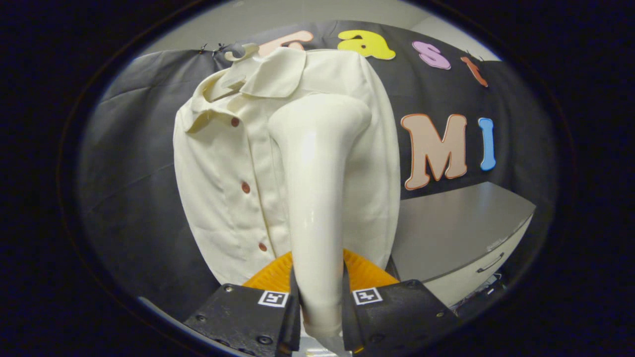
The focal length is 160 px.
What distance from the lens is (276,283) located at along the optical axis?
0.08 meters

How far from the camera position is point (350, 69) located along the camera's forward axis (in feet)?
0.51

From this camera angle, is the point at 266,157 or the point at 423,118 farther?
the point at 423,118

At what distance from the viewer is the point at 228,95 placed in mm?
193

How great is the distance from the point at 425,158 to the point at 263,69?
578 millimetres

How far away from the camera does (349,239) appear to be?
0.18 metres

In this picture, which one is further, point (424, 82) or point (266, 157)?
point (424, 82)

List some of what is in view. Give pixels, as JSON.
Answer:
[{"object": "grey cabinet", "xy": [461, 233]}, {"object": "pale plain wall", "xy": [278, 15]}, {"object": "black cloth wall", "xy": [139, 164]}, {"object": "drawer handle", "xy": [491, 264]}]

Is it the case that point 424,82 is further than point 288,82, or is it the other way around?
point 424,82

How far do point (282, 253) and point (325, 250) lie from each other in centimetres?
15.0

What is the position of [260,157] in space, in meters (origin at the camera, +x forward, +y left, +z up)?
(0.190, 0.077, 0.039)

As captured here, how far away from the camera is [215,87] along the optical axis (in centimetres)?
18.8

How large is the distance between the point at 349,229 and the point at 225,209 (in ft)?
0.60

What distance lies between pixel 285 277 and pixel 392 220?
158 mm

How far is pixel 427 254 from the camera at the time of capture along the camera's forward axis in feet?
0.69

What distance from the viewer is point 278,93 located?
0.17m

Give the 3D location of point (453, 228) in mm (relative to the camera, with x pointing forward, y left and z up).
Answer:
(247, -279, -105)

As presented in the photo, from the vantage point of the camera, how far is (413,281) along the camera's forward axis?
0.215 ft
